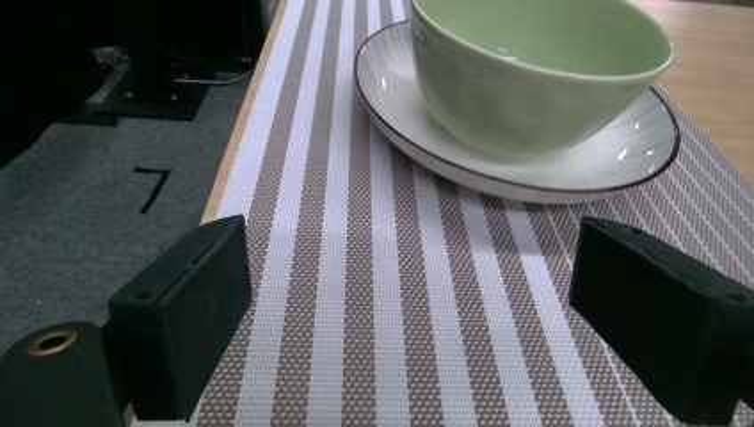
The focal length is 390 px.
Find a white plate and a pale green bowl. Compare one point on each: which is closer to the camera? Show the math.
White plate: pixel (626, 155), depth ≈ 21.2 cm
Pale green bowl: pixel (511, 82), depth ≈ 15.1 cm
Compare the depths: 15.1 < 21.2
Answer: pale green bowl
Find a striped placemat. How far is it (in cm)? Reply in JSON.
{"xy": [411, 324], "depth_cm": 15.0}
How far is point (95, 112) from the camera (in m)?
1.199
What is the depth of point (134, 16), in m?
1.093
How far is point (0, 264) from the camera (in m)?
0.846
